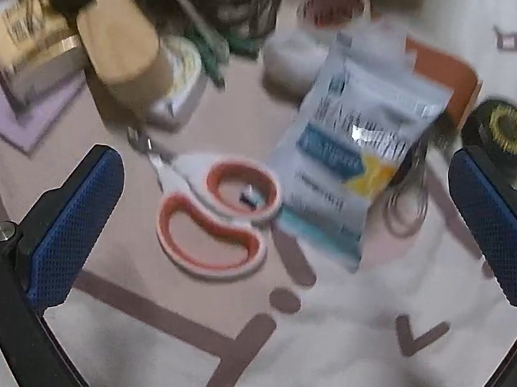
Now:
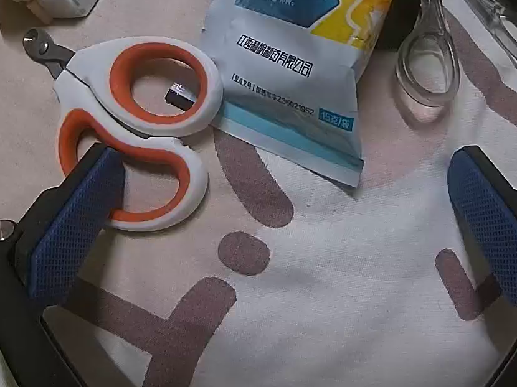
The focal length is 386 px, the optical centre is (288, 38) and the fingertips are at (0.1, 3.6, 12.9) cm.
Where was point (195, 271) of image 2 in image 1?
[253, 308]
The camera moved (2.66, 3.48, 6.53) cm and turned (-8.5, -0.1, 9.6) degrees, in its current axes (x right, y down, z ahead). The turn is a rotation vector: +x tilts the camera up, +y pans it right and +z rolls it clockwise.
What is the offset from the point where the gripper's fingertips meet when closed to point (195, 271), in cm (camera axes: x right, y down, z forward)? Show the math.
Same point in image 1: (253, 308)
Lens distortion: too large to triangulate
Depth by eye ≈ 8.4 cm
Right of the camera ≈ -2.4 cm
Down from the camera ≈ 6.0 cm
Offset = (right, down, depth) - fingertips = (-2.4, 6.0, 8.4) - (0.1, 3.6, 12.9) = (-2.5, 2.4, -4.5) cm
Between the fingers? maybe
